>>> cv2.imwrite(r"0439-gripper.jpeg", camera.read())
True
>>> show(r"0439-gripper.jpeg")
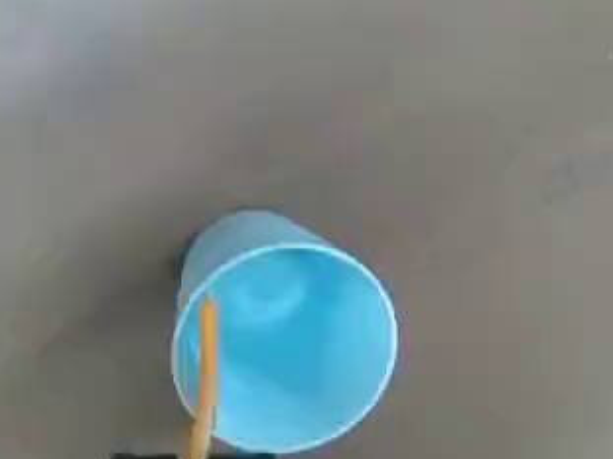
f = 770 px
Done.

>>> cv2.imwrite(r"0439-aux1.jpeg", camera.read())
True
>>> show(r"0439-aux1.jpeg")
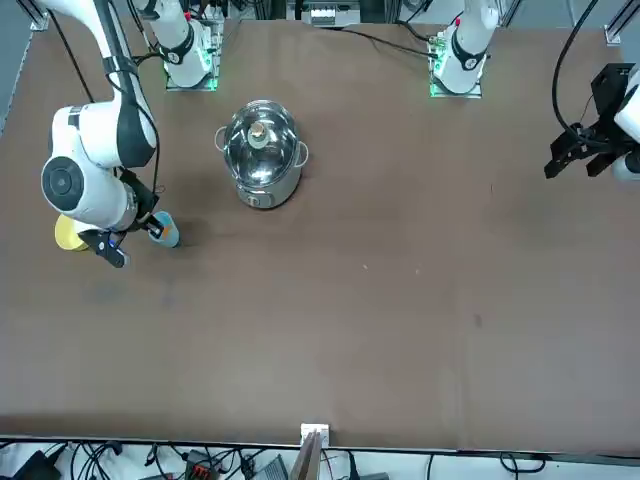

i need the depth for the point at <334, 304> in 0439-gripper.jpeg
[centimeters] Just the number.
31

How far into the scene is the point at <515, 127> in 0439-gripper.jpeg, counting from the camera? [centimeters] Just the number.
34

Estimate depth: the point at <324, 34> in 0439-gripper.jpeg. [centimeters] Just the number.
31

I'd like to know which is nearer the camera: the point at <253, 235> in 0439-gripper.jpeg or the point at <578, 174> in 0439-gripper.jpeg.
point at <253, 235> in 0439-gripper.jpeg

